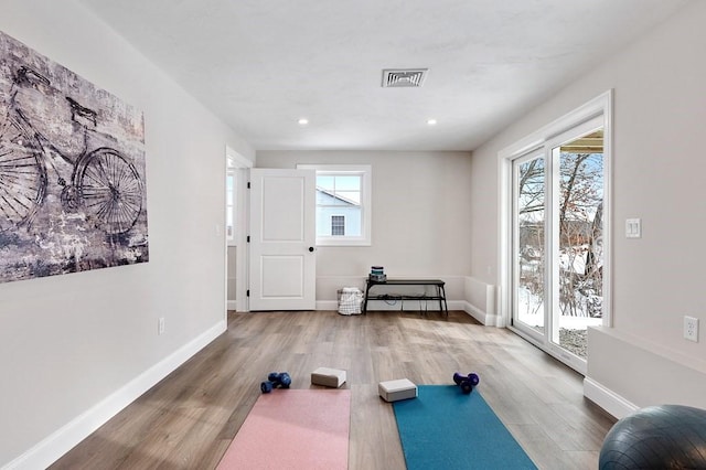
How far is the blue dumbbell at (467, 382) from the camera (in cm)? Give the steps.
Edge pixels: (453, 379), (479, 379)
Physical span: about 19.2 cm
Span in the image = 479 - 453 = 26 px
Focal length: about 360 px
Distance = focal length * physical span / span in the image = 360 * 19.2 / 26 = 265.8 cm
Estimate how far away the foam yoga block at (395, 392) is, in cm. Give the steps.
Edge pixels: (378, 393), (417, 387)
Physical span: about 26.8 cm
Span in the image = sqrt((417 - 378)^2 + (393 - 387)^2) = 39 px
Distance = focal length * physical span / span in the image = 360 * 26.8 / 39 = 247.4 cm
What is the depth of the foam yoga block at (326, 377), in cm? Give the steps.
Edge pixels: (310, 375), (346, 380)
Physical span: about 26.7 cm
Span in the image = sqrt((346 - 310)^2 + (380 - 375)^2) = 36 px
Distance = focal length * physical span / span in the image = 360 * 26.7 / 36 = 267.0 cm
